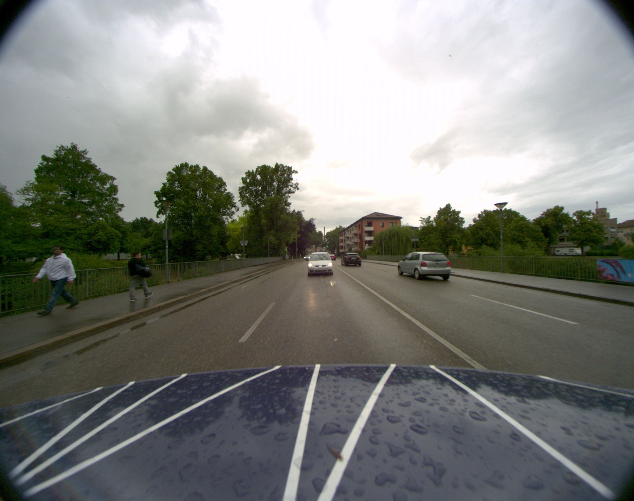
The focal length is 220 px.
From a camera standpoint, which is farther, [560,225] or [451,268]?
[560,225]

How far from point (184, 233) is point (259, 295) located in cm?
4010

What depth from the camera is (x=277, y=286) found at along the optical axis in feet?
36.3

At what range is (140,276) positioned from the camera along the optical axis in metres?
7.02

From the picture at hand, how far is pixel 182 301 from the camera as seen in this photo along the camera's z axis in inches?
304

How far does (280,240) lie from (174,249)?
69.2 ft

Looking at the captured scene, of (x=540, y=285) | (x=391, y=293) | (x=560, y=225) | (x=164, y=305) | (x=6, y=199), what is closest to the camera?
(x=164, y=305)

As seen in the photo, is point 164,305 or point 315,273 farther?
point 315,273

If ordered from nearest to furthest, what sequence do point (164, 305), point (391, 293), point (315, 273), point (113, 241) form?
point (164, 305)
point (391, 293)
point (315, 273)
point (113, 241)

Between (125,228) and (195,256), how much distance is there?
38.4 metres

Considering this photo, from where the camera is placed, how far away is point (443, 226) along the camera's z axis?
173 ft

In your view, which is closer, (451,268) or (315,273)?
(451,268)

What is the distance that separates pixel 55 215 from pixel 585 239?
126 meters

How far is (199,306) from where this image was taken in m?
7.37

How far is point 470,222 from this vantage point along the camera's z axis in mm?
58237

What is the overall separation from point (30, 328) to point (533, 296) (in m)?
14.3

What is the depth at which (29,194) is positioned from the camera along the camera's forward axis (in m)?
38.3

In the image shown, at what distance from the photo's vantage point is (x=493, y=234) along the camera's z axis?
5329 centimetres

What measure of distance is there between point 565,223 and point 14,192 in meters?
124

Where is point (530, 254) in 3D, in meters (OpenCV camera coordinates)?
(37.52, 0.22, 39.37)

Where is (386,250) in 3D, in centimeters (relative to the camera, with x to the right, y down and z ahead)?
(1538, -51, 5001)

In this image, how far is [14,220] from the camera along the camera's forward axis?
3597 cm

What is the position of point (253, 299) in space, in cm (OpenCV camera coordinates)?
(-237, 169, 816)
